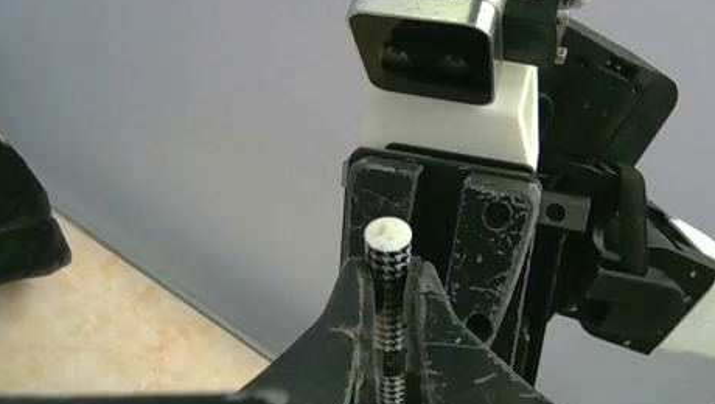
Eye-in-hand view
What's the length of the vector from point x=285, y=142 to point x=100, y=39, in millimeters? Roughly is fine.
About 235 millimeters.
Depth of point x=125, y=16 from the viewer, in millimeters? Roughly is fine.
That's 740 millimeters.
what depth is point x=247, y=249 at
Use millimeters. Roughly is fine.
Approximately 803 millimeters.
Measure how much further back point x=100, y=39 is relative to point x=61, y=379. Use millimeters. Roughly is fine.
Around 171 millimeters, I think.
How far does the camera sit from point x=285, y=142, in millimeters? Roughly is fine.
Around 749 millimeters.
